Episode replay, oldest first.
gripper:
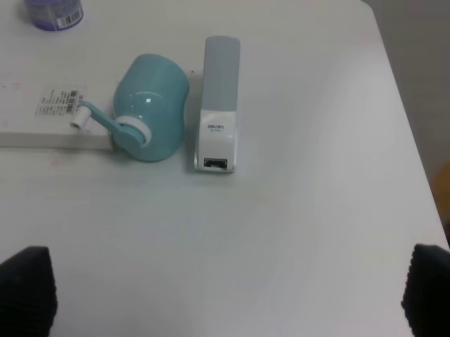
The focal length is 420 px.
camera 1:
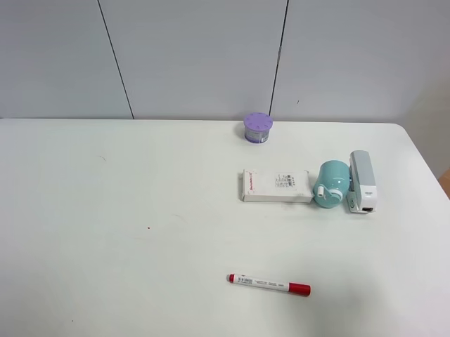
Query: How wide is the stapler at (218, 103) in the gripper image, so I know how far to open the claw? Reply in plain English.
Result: The real width of the stapler at (218, 103) in the gripper image is roughly 3.5 cm.
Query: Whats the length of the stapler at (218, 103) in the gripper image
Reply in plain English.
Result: The span of the stapler at (218, 103) in the gripper image along its longest direction is 14.3 cm.
